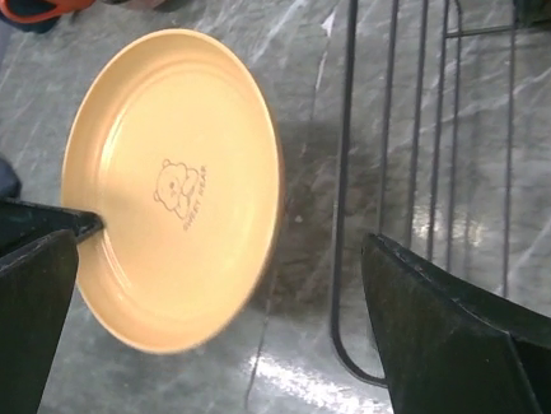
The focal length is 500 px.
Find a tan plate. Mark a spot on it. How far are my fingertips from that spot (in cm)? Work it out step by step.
Where the fingertips would meet: at (216, 245), depth ≈ 14.9 cm
Tan plate: at (174, 154), depth ≈ 32.8 cm
Forward = object depth - fingertip depth = 32.8 - 14.9 = 17.9 cm
Right of the fingertips ≈ -3.3 cm
Down from the fingertips ≈ -3.7 cm
Distance = √(forward² + right² + down²) = √(17.9² + (-3.3)² + (-3.7)²) = 18.6 cm
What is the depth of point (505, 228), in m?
0.30
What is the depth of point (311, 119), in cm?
39.4
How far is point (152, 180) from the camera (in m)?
0.34
